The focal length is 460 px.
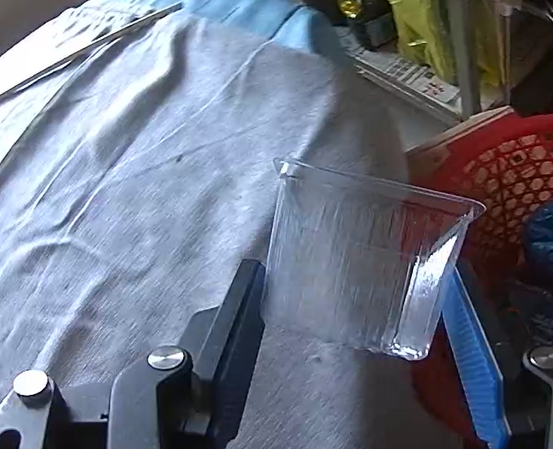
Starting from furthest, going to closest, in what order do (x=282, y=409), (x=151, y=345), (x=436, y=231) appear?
(x=151, y=345), (x=282, y=409), (x=436, y=231)

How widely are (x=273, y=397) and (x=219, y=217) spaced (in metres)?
0.12

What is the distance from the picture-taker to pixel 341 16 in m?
0.93

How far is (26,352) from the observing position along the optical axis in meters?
0.30

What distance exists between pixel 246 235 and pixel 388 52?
0.75m

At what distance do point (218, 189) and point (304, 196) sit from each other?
0.19 metres

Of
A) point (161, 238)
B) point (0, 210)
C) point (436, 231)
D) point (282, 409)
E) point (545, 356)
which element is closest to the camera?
point (545, 356)

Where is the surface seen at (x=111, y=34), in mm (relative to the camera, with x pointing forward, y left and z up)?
(483, 199, 212)

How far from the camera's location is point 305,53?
314 mm

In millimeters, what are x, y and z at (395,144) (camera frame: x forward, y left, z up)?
(286, -76, 51)

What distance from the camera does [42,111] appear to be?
1.492 ft

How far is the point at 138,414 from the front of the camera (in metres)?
0.07

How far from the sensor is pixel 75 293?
30.6cm

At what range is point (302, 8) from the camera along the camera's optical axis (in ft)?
1.22

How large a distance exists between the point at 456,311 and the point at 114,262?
10.01 inches

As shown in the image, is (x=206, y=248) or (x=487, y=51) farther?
(x=487, y=51)

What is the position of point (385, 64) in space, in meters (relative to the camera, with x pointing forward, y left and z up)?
(0.872, -0.216, 0.322)

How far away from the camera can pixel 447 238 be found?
0.11m

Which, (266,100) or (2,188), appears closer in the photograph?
(266,100)

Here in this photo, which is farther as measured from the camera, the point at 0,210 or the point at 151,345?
the point at 0,210

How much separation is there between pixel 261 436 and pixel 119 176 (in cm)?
22.7

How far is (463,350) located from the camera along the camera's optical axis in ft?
0.31

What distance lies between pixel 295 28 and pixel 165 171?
152 mm
